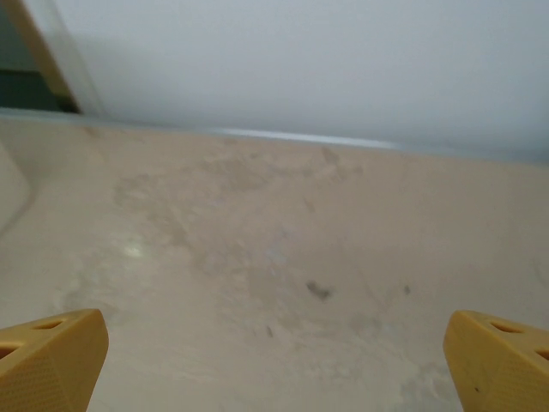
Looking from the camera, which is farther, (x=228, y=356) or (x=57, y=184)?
(x=57, y=184)

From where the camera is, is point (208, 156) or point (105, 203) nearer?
point (105, 203)

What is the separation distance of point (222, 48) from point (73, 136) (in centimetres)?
32.7

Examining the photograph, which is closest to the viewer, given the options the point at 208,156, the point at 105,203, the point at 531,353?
the point at 531,353

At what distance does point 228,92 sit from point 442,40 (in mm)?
372

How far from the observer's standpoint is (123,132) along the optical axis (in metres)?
0.635

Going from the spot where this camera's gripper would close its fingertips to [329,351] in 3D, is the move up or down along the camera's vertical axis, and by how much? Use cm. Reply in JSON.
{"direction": "down", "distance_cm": 11.6}

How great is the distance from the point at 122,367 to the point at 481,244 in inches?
17.22

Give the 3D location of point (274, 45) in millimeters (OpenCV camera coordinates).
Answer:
(4, -266, 566)

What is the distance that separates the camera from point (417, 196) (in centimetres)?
48.0

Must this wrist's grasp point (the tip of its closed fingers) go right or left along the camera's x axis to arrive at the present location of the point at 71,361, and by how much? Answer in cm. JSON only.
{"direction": "left", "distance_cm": 4.9}

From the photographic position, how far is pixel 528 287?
37.6 centimetres

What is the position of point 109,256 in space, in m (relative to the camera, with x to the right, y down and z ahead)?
(-0.213, 0.068, 0.439)

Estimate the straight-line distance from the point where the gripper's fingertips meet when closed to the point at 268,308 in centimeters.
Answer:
29.5

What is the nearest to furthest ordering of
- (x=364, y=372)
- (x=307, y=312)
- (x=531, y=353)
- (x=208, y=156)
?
(x=531, y=353) → (x=364, y=372) → (x=307, y=312) → (x=208, y=156)

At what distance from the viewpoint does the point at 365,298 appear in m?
0.379

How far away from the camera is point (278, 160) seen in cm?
55.2

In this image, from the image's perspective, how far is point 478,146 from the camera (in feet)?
1.991

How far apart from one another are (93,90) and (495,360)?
84.0 centimetres

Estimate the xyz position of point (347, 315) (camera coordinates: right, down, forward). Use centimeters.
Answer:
(8.2, 12.1, 36.6)

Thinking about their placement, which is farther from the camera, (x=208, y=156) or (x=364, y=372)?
(x=208, y=156)

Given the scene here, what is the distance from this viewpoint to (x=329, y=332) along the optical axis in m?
0.355

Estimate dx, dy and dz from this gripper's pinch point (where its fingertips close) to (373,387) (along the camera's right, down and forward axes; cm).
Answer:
(9.5, 13.9, 22.3)

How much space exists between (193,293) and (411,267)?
0.260 metres

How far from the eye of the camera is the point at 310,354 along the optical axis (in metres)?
0.341

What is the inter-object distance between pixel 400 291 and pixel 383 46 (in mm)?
376

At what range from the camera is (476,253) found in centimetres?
40.9
